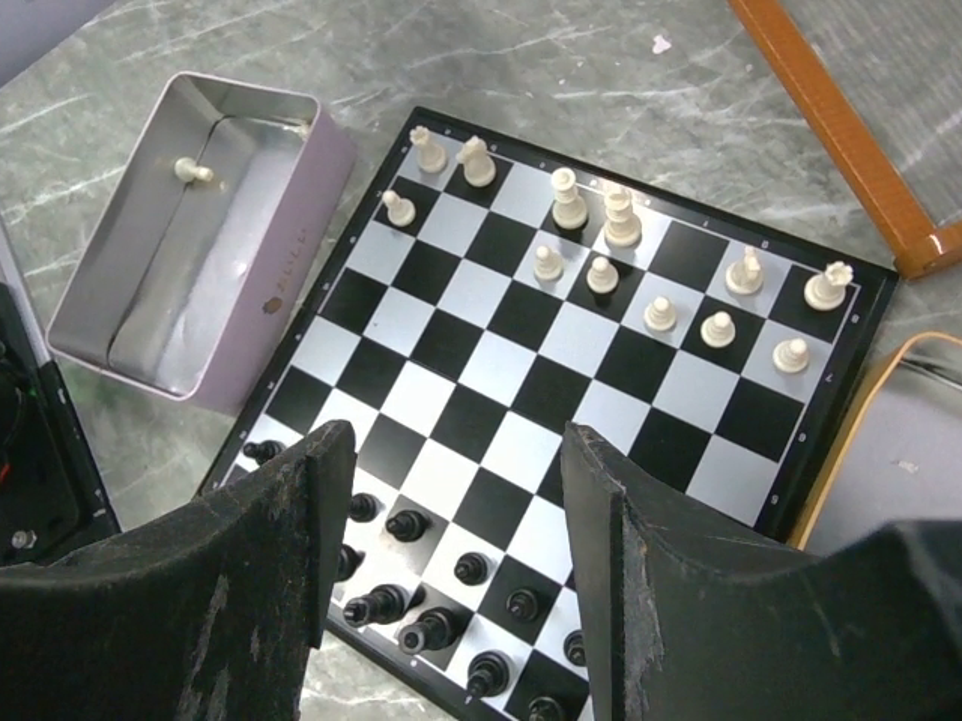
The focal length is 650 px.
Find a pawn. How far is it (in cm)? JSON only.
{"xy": [716, 329], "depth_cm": 30.9}
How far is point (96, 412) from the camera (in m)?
0.416
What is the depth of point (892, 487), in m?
0.299
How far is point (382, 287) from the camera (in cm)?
37.1
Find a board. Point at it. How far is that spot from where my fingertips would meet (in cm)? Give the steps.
Where the fingertips would meet: pixel (457, 439), depth ≈ 14.9 cm
Board: pixel (445, 352), depth ≈ 35.2 cm
Forward = object depth - fingertip depth = 35.2 - 14.9 = 20.3 cm
Right of the fingertips ≈ -1.4 cm
Down from the fingertips ≈ -2.1 cm
Total distance = √(forward² + right² + down²) = √(20.3² + (-1.4)² + (-2.1)²) = 20.5 cm
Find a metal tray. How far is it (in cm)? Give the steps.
Location: (193, 266)
Edges: (139, 384), (279, 90)
Apparent size = √((279 - 139)² + (384 - 90)²) = 326 px
Physical size ≈ 20.5 cm
Depth = focal length × physical size / apparent size = 650 × 20.5 / 326 = 40.9 cm
